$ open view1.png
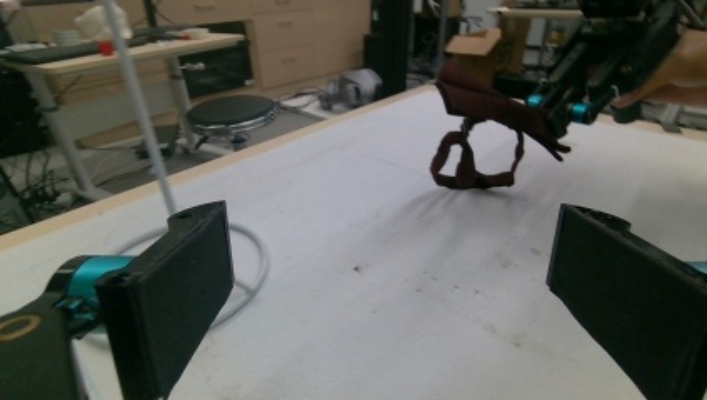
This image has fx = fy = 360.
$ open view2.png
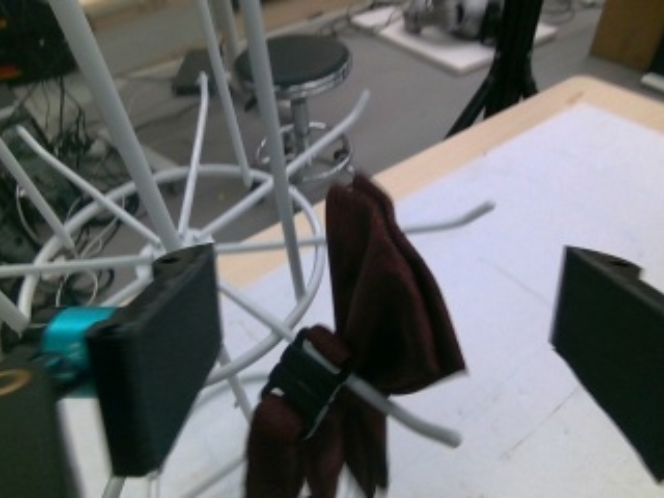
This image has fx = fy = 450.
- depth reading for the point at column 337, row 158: 162.4 cm
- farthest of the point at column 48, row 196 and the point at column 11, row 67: The point at column 11, row 67
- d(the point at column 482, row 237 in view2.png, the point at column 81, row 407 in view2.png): 37.2 cm
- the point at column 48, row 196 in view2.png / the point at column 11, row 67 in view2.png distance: 117.9 cm
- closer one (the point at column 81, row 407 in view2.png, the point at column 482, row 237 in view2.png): The point at column 81, row 407 in view2.png
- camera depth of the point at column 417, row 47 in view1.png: 357.9 cm
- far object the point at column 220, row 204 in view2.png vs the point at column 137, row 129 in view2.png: The point at column 137, row 129 in view2.png
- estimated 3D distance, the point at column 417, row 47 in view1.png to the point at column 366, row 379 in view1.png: 379.3 cm
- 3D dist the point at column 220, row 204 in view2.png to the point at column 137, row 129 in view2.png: 65.3 cm
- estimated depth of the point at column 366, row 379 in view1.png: 20.4 cm
